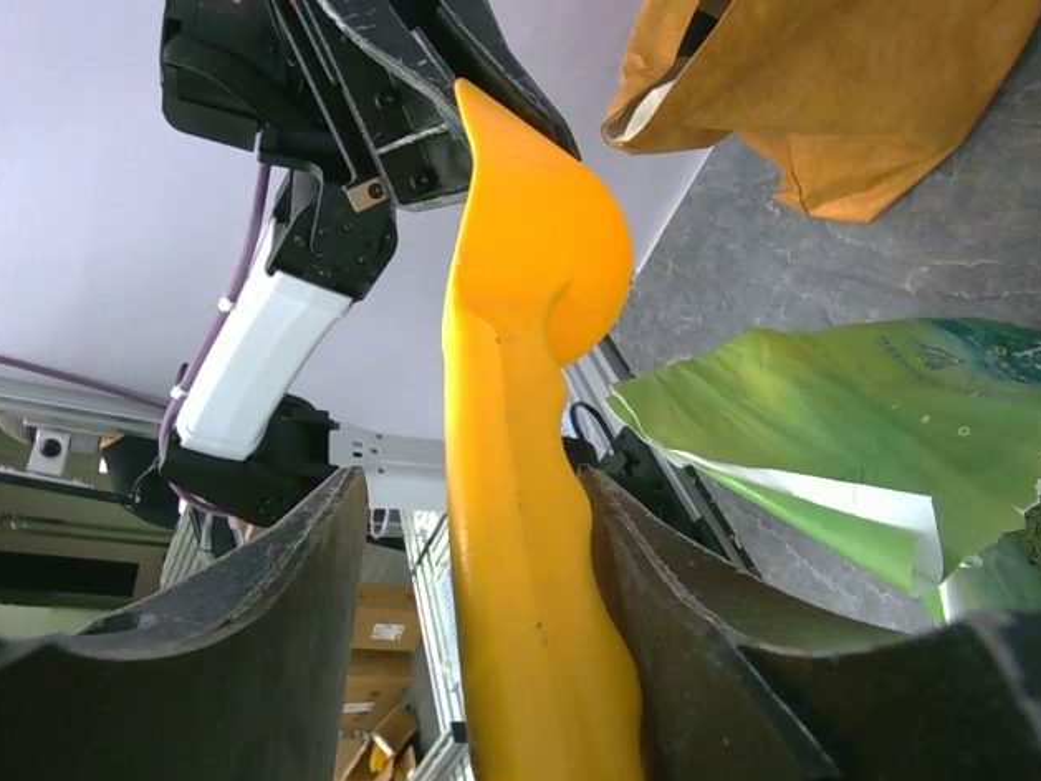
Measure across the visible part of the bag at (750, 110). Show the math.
True size: about 25.6 cm
Edge pixels: (611, 110), (983, 110)
Apparent size = 983 - 611 = 372 px
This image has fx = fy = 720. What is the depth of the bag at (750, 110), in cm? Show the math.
Distance = focal length * true size / apparent size = 720 * 25.6 / 372 = 49.5 cm
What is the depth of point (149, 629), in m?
0.071
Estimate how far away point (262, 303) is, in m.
0.414
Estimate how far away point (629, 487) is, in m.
0.728
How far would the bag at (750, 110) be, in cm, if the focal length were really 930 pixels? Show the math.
Distance = focal length * true size / apparent size = 930 * 25.6 / 372 = 64.0 cm
